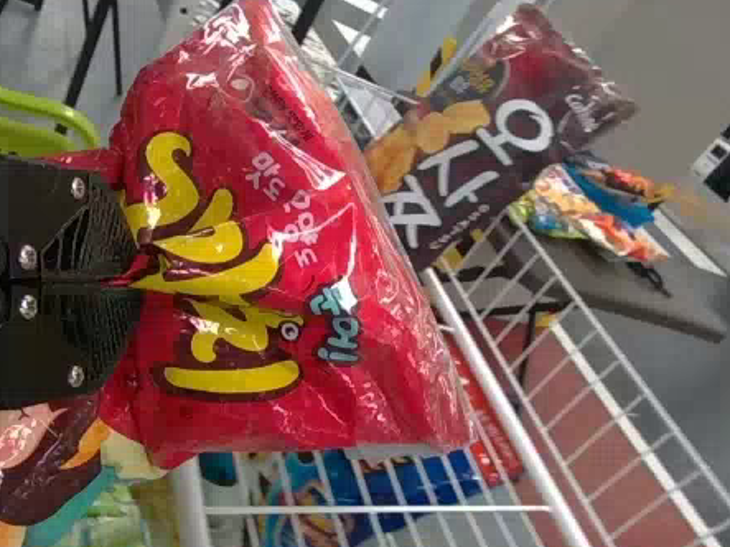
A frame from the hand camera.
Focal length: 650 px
**Depth-wise, which is further back, the spot at pixel [473, 473] or the spot at pixel [396, 388]?**
The farther one is the spot at pixel [473, 473].

**Can you measure the spot at pixel [195, 498] to the spot at pixel [473, 473]?**
~21.7cm

**How far back is the spot at pixel [195, 498] relative to the spot at pixel [203, 430], as seen by the camera?**
Approximately 12.1cm.

**If you measured straight from the spot at pixel [267, 465] to the spot at pixel [203, 430] with a ruler, what would you get?**
Around 33.3cm.

**Estimate the camera's range to the spot at pixel [162, 521].**
52.8cm, roughly.

**depth check: the spot at pixel [267, 465] beyond the spot at pixel [389, 323]? Answer yes or no.**
yes

**How far is the spot at pixel [389, 323] to the spot at pixel [396, 388]?**
The distance is about 1.7cm.

